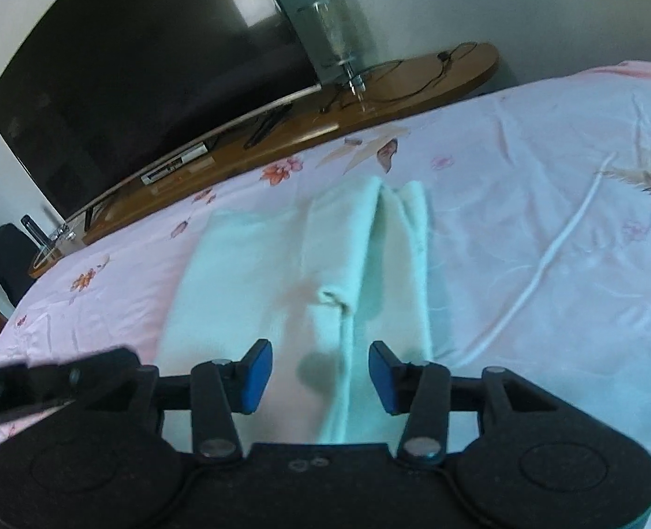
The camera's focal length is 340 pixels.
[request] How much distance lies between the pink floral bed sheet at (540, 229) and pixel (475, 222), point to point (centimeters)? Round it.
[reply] 5cm.
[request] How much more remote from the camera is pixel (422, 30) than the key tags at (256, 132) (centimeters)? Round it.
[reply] Can't see any key tags.
